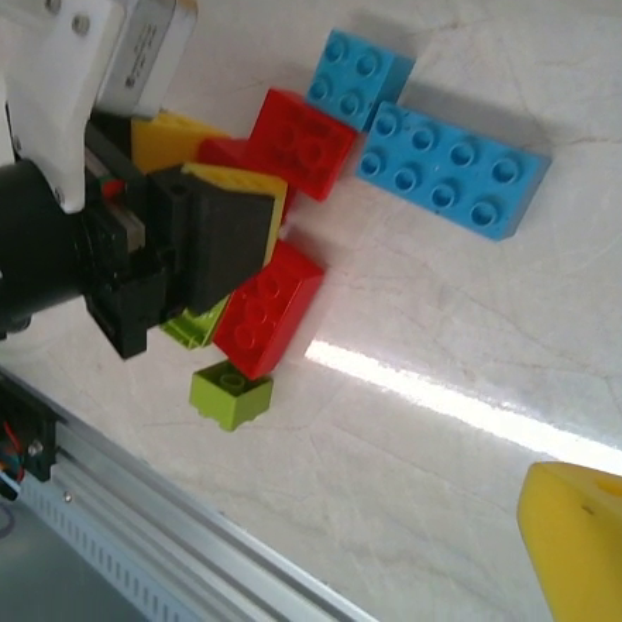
Prompt: If x runs from the photo's left edge rightward, is the blue brick at pixel (468,178)'s x minus the small green brick at pixel (224,397)'s x negative?
Response: no

Prompt: Along the image's horizontal, which way should someone push the small green brick at pixel (224,397) to move it toward the blue brick at pixel (468,178), right or left?
Response: right

